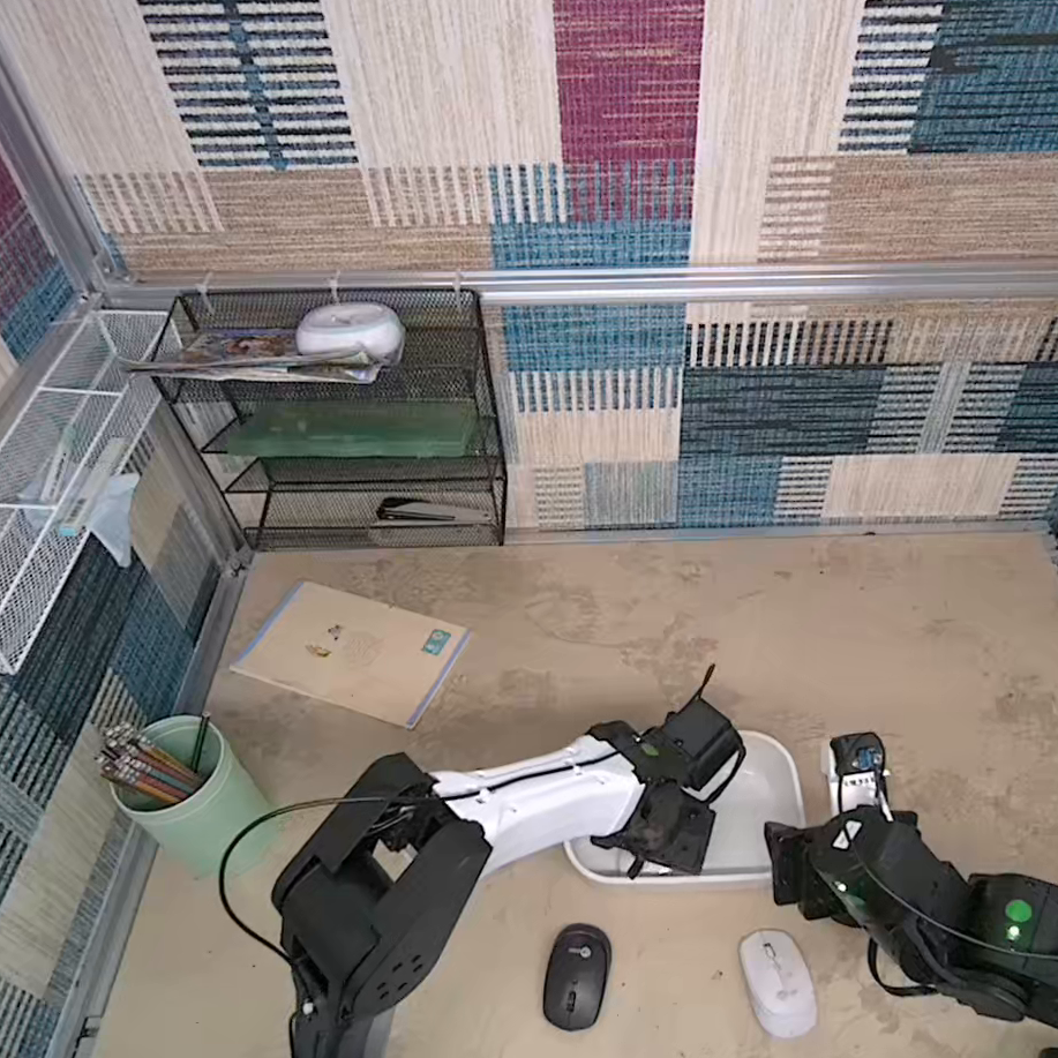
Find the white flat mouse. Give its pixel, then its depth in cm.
(778, 981), 82.2 cm
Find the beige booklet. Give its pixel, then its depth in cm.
(354, 652), 110.2 cm
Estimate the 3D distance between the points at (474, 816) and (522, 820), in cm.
3.5
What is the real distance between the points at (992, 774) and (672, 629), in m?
0.41
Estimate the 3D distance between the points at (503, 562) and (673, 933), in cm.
55.0
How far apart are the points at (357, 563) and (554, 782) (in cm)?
70.4
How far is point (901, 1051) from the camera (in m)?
0.81
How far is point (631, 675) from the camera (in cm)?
108.4
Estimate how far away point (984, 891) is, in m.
0.58
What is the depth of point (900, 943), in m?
0.59
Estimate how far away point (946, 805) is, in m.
0.97
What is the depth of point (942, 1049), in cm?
81.1
